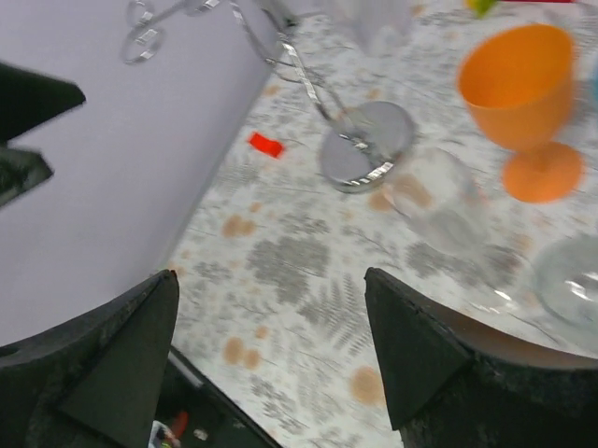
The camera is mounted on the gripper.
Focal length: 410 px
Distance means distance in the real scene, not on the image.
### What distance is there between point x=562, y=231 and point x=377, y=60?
40.4 cm.

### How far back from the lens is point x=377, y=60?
67.5 cm.

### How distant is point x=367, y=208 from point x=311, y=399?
25.5 cm.

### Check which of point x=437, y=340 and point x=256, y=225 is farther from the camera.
Point x=256, y=225.

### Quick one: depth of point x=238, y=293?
62.8 cm.

